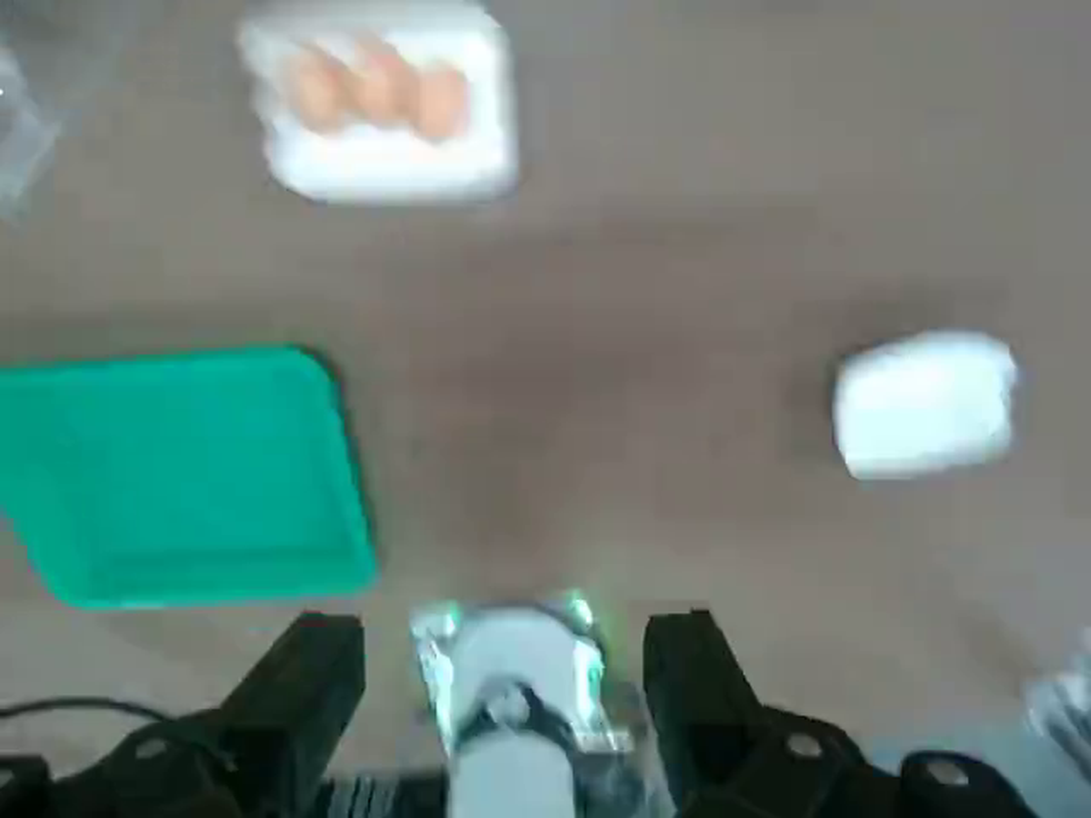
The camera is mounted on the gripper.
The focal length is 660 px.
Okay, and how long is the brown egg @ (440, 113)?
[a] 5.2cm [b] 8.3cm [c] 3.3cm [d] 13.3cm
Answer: a
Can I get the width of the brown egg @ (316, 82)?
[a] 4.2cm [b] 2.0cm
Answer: a
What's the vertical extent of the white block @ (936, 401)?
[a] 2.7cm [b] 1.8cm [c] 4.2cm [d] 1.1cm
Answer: c
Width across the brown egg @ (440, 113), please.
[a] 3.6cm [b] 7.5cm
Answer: a
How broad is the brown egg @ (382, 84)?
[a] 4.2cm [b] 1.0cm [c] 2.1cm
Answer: a
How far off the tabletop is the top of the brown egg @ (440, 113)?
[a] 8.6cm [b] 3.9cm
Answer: b
